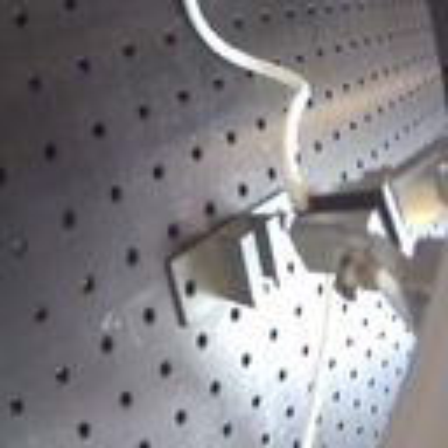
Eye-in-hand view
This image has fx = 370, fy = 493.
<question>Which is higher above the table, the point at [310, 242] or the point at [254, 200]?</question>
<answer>The point at [310, 242]</answer>
